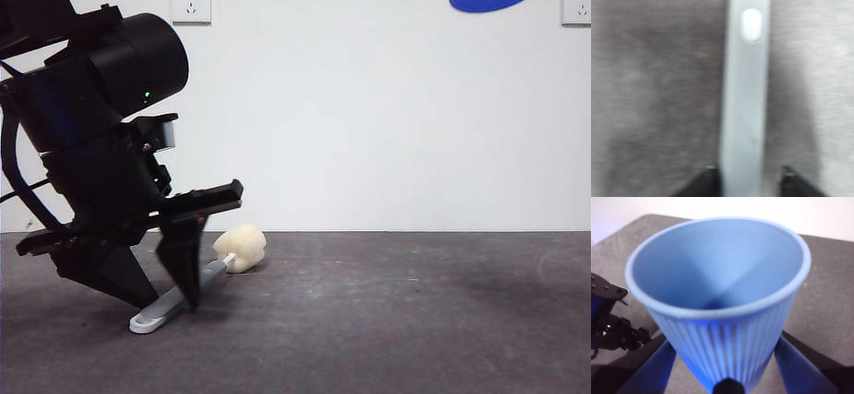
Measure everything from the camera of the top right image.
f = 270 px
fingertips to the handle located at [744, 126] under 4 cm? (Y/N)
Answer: Y
